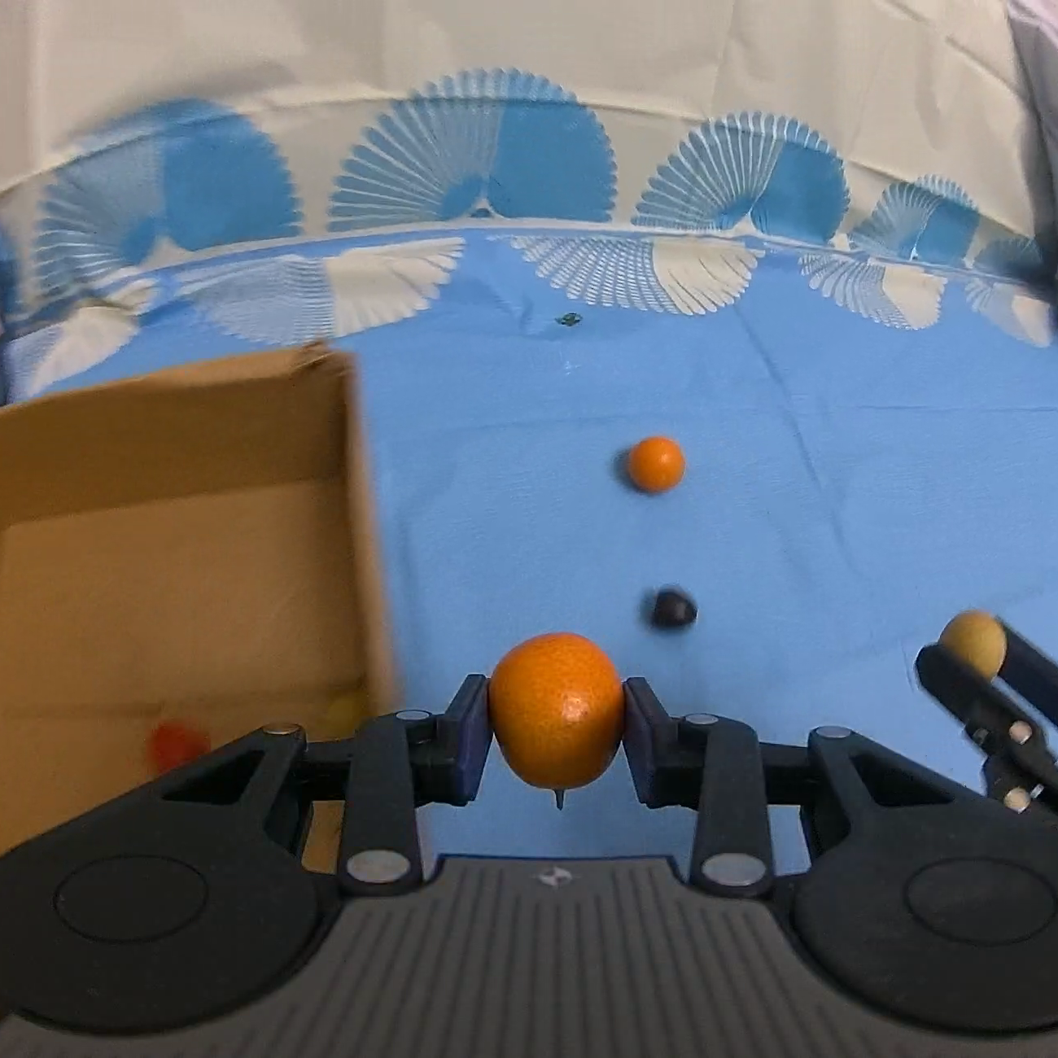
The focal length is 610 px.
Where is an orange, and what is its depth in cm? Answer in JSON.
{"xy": [555, 688], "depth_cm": 12.8}
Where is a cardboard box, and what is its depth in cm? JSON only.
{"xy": [148, 548], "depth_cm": 30.1}
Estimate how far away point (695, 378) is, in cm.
46.3
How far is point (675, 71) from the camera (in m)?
0.430
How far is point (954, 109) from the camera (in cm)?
48.2
